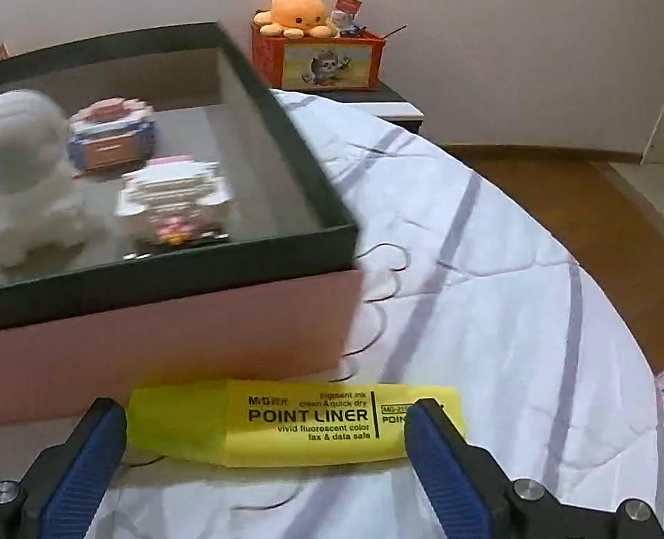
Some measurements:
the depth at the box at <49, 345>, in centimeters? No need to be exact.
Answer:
9
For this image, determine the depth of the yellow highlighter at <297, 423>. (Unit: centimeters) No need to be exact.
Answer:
11
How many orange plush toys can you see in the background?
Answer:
There is one orange plush toy in the background.
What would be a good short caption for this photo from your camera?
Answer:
A gripper reaches for a yellow Point Liner highlighter beside an open box on a cloth-covered table.
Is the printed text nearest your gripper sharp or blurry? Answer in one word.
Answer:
Sharp
